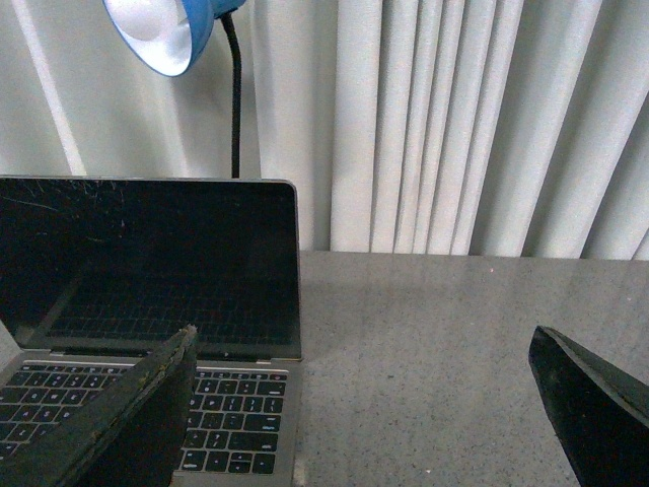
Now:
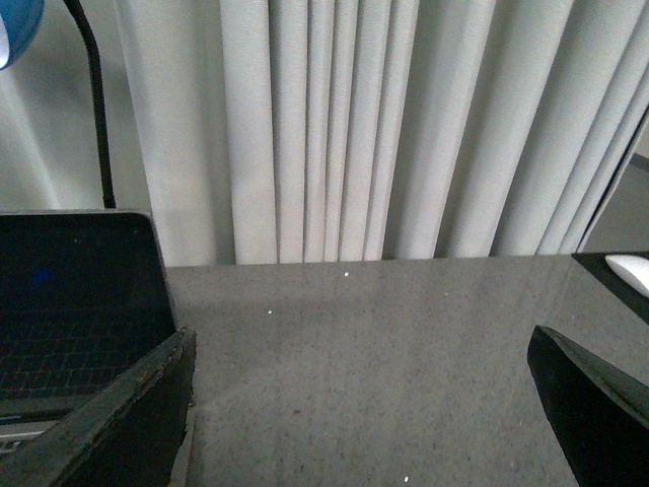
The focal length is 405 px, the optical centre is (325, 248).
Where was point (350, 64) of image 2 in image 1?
[451, 67]
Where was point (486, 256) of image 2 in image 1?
[577, 256]
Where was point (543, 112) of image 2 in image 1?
[648, 111]
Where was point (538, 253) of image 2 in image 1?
[636, 258]
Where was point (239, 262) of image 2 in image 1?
[334, 249]
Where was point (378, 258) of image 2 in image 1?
[465, 252]
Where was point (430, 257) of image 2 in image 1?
[518, 254]
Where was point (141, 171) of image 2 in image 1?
[257, 164]
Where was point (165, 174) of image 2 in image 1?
[279, 165]
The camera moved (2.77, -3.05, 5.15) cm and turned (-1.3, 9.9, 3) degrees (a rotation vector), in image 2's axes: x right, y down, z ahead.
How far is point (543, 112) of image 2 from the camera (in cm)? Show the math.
In image 1: (648, 111)
Lens distortion: small
With the camera's turn undone = (648, 111) rotated by (1.3, -9.9, -3) degrees = (542, 103)
Disparity in y = 103 - 112 = -9 px, too small to triangulate
Estimated depth ≈ 53.1 cm
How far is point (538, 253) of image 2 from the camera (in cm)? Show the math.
In image 1: (636, 258)
Lens distortion: small
With the camera's turn undone = (636, 258) rotated by (1.3, -9.9, -3) degrees = (537, 235)
Disparity in y = 235 - 253 = -18 px
Pixels from centre = 235 - 248 = -13 px
Depth = (focal length · move down - pixels from centre · move ahead) / disparity = (405 · (-3.05) - (-13) · 5.15) / (-18) = (-1235.25 - (-66.95)) / (-18) = -1168.3 / (-18) = 64.9 cm
